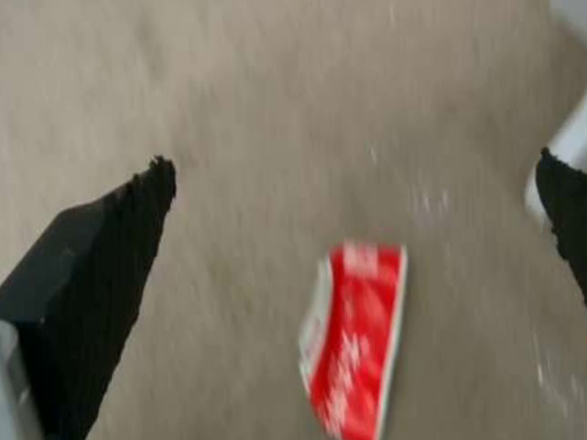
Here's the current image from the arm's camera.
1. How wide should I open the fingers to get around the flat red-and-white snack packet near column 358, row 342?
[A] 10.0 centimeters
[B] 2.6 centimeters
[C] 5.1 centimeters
A
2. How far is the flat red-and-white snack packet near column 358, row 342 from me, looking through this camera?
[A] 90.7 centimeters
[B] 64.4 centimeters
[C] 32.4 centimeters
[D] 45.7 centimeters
D
